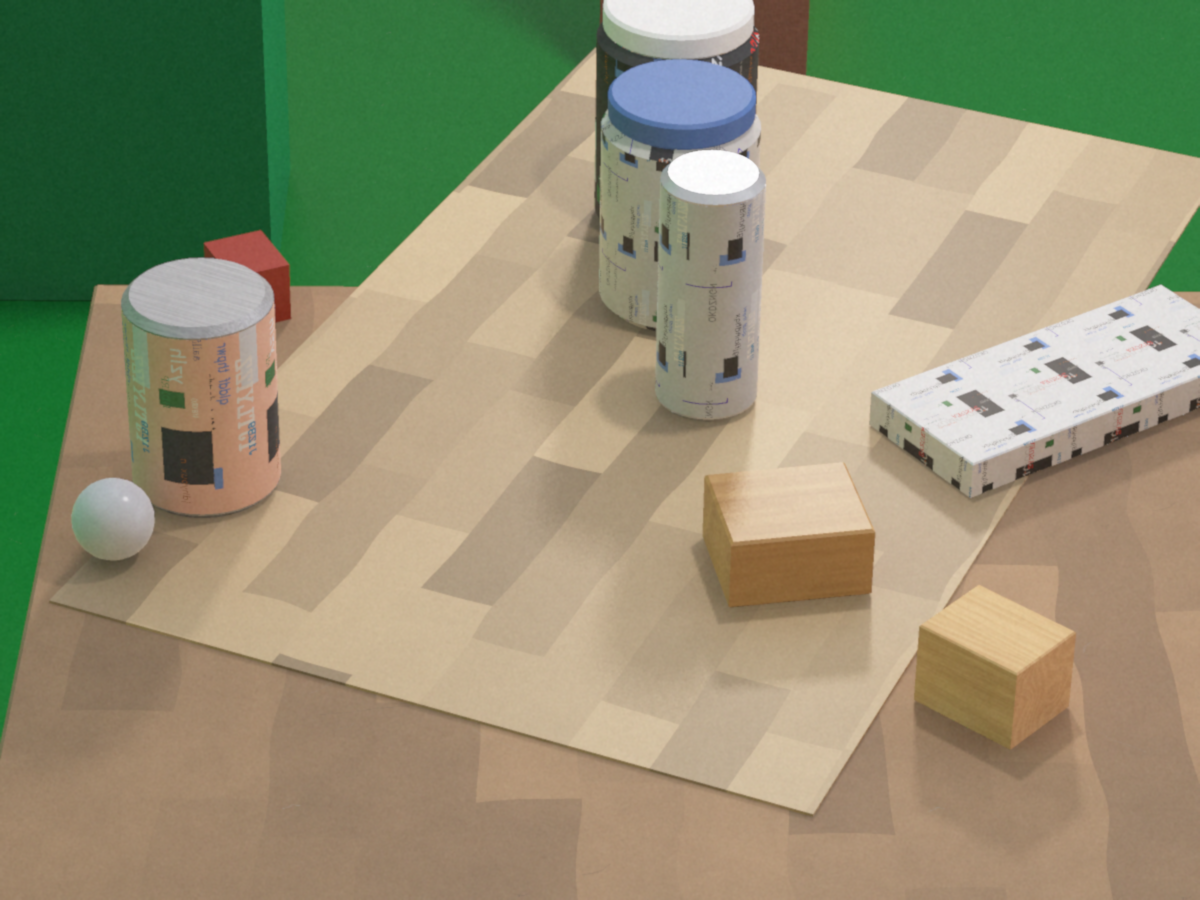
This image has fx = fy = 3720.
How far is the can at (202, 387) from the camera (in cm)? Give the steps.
Real size ≈ 12.8 cm
Edge pixels: (194, 258), (211, 517)
Apparent size = sqrt((211 - 194)^2 + (517 - 258)^2) = 260 px
Distance from the camera = focal length * real size / apparent size = 3720 * 12.8 / 260 = 183.1 cm
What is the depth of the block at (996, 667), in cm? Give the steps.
Real size ≈ 7.9 cm
Edge pixels: (919, 629), (1068, 703)
Apparent size = sqrt((1068 - 919)^2 + (703 - 629)^2) = 166 px
Distance from the camera = focal length * real size / apparent size = 3720 * 7.9 / 166 = 177.0 cm
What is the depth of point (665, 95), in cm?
195.1
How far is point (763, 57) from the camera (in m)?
4.00
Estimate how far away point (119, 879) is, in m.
1.61
